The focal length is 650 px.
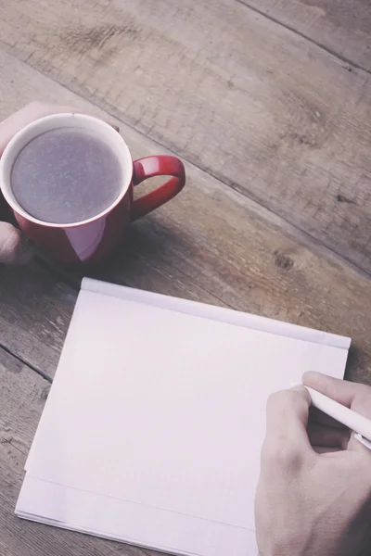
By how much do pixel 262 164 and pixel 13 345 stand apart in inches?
12.9

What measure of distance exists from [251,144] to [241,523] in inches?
15.5

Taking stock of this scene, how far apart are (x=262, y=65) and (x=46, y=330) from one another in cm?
38

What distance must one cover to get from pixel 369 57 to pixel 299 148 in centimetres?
14

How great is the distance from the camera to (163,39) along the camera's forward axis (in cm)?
75

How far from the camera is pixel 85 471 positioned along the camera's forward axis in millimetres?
628

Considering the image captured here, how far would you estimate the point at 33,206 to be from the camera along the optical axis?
57 centimetres

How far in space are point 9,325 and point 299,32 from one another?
0.46 meters

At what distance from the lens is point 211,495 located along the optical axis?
2.05ft

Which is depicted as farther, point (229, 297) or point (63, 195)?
point (229, 297)

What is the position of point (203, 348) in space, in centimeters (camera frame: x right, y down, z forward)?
(2, 7, 66)

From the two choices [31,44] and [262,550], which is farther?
[31,44]

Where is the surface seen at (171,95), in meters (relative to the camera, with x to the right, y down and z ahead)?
(-0.02, -0.20, 0.73)

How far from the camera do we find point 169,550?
2.02ft

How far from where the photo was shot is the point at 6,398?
0.66 meters

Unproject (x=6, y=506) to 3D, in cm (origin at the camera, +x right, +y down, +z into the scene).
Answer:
(-17, 22, 64)

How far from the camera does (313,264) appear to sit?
688 millimetres

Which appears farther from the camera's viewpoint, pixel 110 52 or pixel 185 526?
pixel 110 52

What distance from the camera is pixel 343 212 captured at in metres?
0.70

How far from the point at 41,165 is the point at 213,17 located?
0.31 m

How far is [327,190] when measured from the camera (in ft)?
2.32
